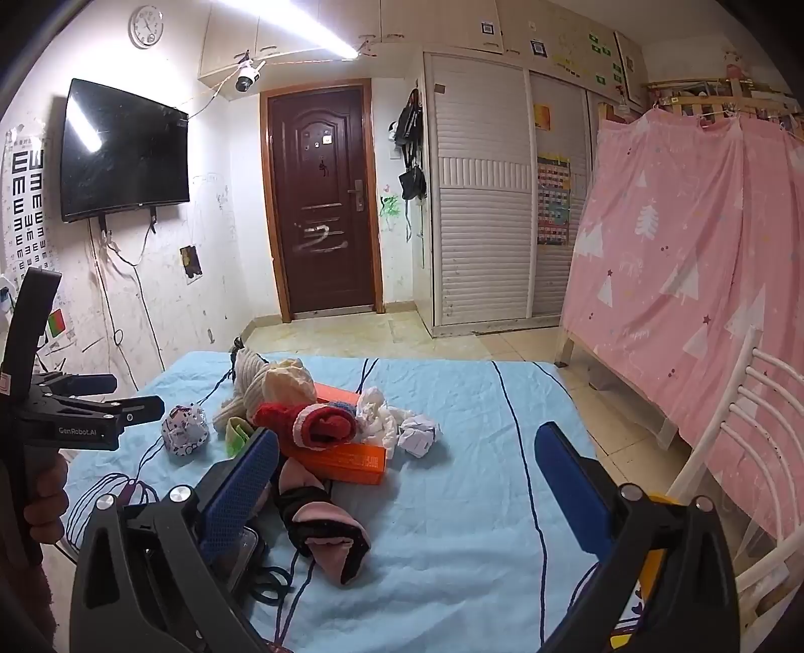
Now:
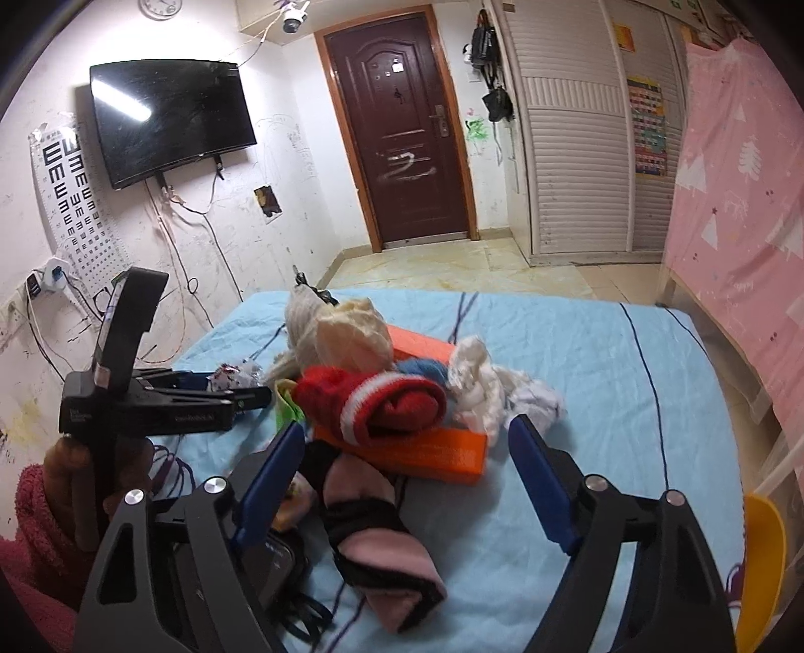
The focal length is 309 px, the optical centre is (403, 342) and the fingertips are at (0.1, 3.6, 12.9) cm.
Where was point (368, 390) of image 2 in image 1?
[309, 411]
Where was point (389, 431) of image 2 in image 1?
[322, 437]
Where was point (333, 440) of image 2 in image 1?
[285, 446]
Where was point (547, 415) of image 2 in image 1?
[427, 435]
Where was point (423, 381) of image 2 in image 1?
[342, 410]
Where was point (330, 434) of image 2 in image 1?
[284, 440]
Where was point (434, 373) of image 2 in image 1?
[347, 409]
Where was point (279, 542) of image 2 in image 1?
[245, 528]
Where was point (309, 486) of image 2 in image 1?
[265, 484]
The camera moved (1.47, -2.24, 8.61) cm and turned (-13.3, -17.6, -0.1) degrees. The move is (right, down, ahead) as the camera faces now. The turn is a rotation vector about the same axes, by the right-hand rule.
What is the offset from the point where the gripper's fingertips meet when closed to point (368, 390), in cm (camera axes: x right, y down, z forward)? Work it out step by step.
Same point in image 1: (309, 411)
Lens distortion: too large to triangulate
Estimated depth ≈ 13.1 cm
Right of the camera = (x - centre x) × depth / focal length = (368 - 403) × 13.1 / 309 = -1.5 cm
Down from the camera = (y - centre y) × depth / focal length = (390 - 342) × 13.1 / 309 = 2.0 cm
From the fingertips = (right, down, depth) - fingertips = (-1.5, 2.0, 13.1) - (0.1, 3.6, 12.9) = (-1.6, -1.6, 0.2) cm
If I closed now, would that point be between the fingertips? maybe
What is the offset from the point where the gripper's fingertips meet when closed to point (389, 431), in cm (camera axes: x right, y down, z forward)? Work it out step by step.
Same point in image 1: (322, 437)
Lens distortion: too large to triangulate
Estimated depth ≈ 13.4 cm
Right of the camera = (x - centre x) × depth / focal length = (389 - 403) × 13.4 / 309 = -0.6 cm
Down from the camera = (y - centre y) × depth / focal length = (431 - 342) × 13.4 / 309 = 3.9 cm
From the fingertips = (right, down, depth) - fingertips = (-0.6, 3.9, 13.4) - (0.1, 3.6, 12.9) = (-0.7, 0.3, 0.5) cm
If I closed now, would that point be between the fingertips? yes
